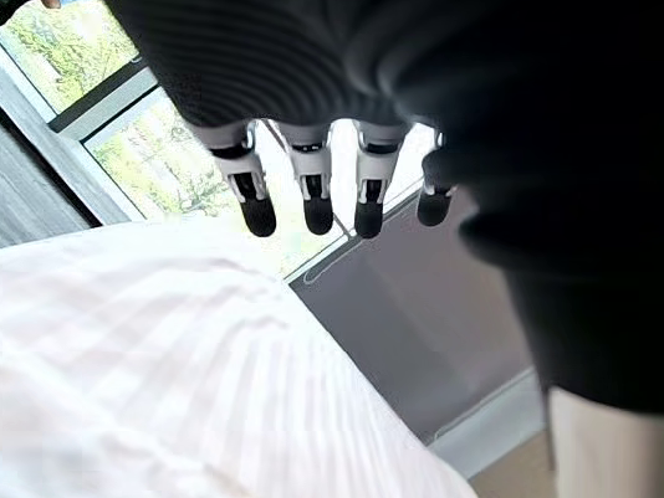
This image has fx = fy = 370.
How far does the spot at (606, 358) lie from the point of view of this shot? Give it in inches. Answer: 2.5
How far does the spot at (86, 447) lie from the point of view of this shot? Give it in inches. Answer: 6.2
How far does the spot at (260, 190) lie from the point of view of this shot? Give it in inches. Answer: 6.5
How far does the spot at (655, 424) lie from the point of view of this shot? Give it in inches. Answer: 2.4
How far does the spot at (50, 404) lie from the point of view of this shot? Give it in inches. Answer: 6.4
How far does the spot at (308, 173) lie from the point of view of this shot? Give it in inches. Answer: 6.6
